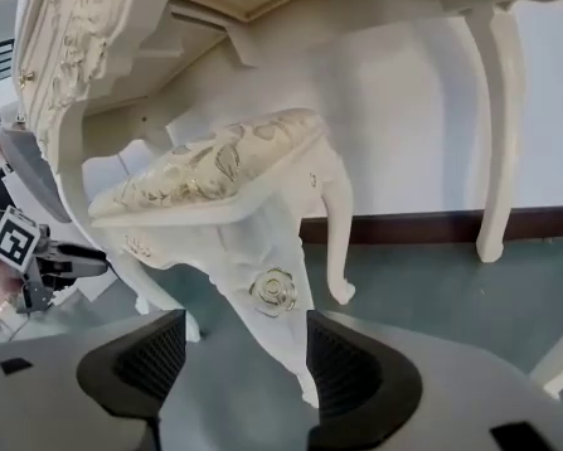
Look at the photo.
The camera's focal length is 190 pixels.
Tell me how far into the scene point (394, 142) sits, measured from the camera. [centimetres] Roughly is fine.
40cm
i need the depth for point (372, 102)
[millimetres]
365mm
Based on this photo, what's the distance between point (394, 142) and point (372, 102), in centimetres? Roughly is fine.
11cm
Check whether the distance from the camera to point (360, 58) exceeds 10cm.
Yep
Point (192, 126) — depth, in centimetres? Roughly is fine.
52cm
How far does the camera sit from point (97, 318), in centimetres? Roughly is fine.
56cm
